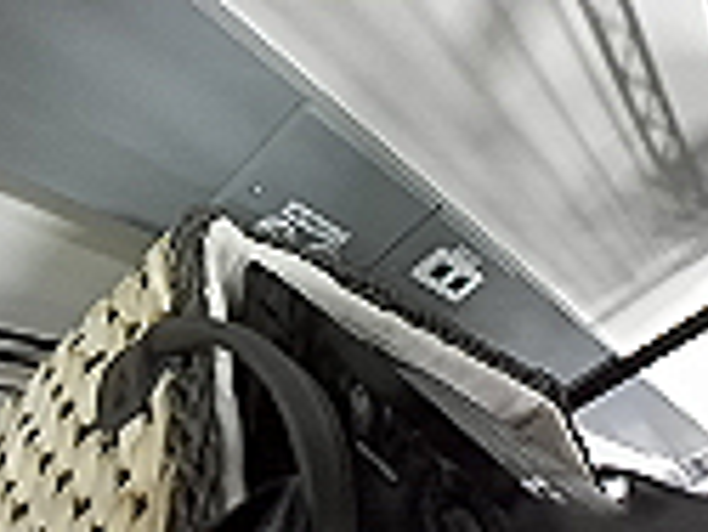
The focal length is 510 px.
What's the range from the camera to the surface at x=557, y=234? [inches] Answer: Approximately 19.6 in.
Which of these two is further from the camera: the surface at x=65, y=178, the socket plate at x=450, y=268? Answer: The socket plate at x=450, y=268 is the more distant one.
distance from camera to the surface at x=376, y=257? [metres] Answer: Somewhere near 0.374 m.
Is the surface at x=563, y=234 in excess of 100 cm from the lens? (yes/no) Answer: No.
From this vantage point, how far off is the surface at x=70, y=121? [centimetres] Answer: It's roughly 24.5 cm from the lens.
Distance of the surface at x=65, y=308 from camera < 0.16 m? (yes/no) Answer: No.
